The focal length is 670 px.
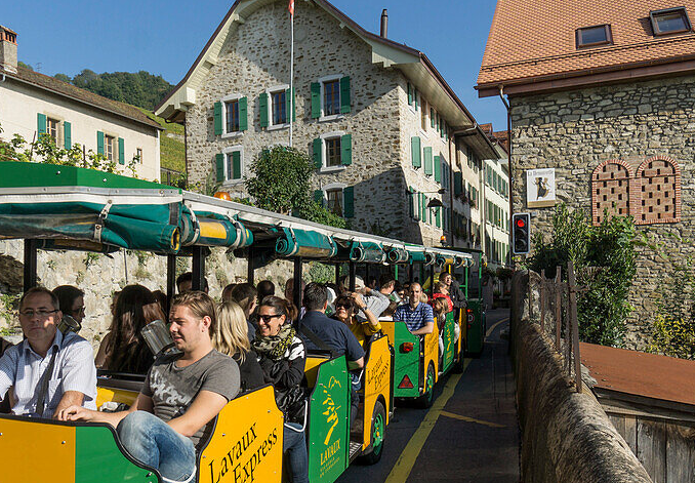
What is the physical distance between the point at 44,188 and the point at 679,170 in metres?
19.5

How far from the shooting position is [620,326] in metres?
18.4

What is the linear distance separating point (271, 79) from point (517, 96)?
40.2 ft

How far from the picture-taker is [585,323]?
18.4m

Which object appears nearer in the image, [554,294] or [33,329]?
[33,329]

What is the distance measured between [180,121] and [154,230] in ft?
102

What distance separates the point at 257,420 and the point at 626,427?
279cm

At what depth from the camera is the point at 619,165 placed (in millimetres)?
20183

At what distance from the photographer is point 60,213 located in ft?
11.7

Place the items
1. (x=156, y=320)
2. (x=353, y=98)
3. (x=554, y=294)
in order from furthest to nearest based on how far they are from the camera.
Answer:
1. (x=353, y=98)
2. (x=554, y=294)
3. (x=156, y=320)

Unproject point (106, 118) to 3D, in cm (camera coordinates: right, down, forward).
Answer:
(-1223, -623, 3292)

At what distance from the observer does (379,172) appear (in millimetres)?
27805

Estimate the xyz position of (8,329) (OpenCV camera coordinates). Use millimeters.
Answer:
(-4860, 1269, 9295)

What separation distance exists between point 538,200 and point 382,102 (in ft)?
29.8

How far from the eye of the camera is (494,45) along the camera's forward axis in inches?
917

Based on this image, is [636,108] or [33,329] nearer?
[33,329]

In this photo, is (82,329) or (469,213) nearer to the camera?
(82,329)

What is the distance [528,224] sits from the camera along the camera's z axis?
17.1 metres

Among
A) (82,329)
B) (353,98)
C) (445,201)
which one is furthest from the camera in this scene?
(445,201)

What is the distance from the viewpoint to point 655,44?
20594 millimetres

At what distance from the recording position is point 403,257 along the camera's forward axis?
38.5 feet

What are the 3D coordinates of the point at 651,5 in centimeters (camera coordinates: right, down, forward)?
(990, -776, 2294)

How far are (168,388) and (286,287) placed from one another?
455 centimetres
